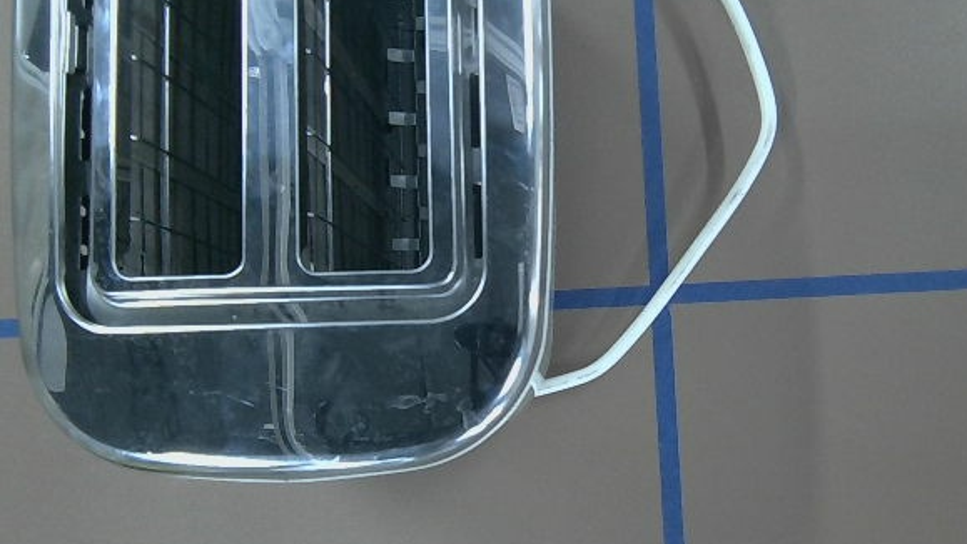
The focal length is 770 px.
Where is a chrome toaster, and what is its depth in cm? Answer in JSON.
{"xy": [284, 192], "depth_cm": 21.5}
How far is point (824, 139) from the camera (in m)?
0.39
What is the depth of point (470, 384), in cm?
21.2
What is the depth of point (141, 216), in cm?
23.4
